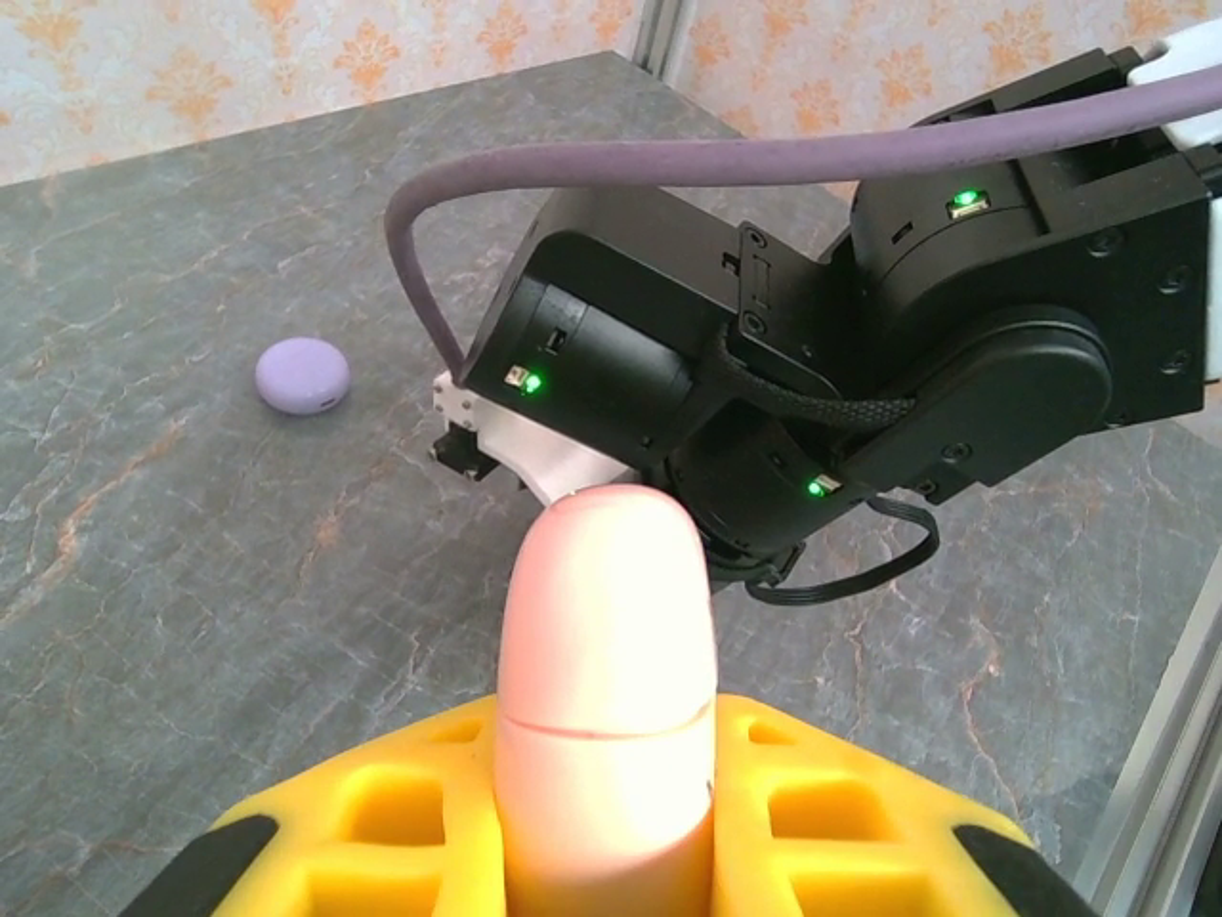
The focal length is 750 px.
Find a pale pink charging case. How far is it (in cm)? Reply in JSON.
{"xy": [608, 652], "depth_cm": 6.4}
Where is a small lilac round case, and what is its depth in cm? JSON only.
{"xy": [302, 375], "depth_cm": 41.0}
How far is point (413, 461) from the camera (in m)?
0.412
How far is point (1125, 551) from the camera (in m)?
0.484
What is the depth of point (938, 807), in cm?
6.4
